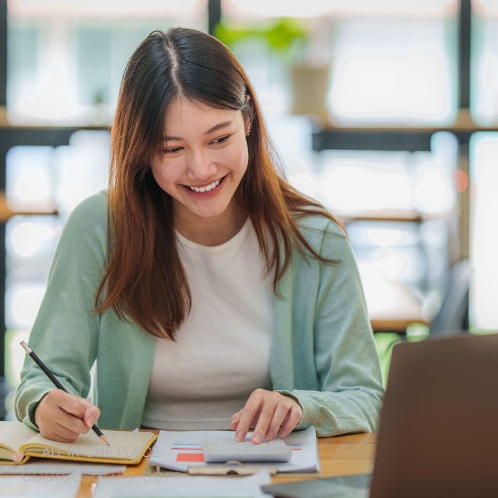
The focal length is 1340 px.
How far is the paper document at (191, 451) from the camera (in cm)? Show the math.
Endpoints: (152, 449), (318, 449)
Physical size ≈ 21.5 cm
Apparent size = 318 - 152 = 166 px
Distance from the camera = focal length × physical size / apparent size = 1340 × 21.5 / 166 = 173.6 cm
